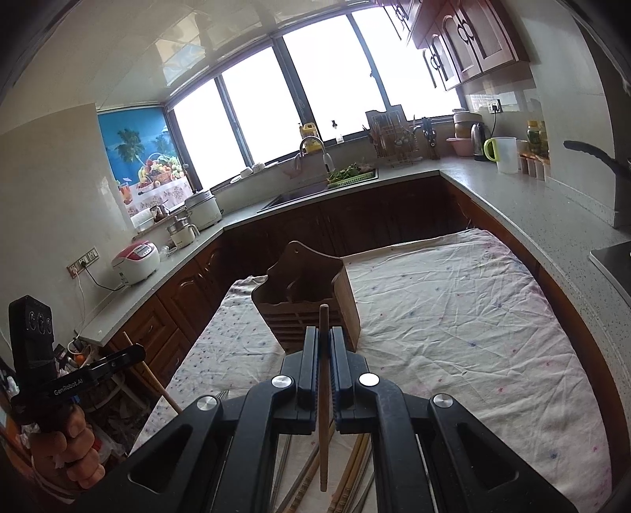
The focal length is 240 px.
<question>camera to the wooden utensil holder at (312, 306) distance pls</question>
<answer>approx. 35.7 centimetres</answer>
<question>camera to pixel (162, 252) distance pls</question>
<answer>approx. 150.0 centimetres</answer>
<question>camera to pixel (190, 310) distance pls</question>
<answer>approx. 122.7 centimetres</answer>
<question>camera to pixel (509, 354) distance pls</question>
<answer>approx. 25.8 centimetres</answer>
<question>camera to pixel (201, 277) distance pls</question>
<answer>approx. 135.1 centimetres</answer>
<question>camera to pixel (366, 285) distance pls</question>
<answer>approx. 54.2 centimetres</answer>
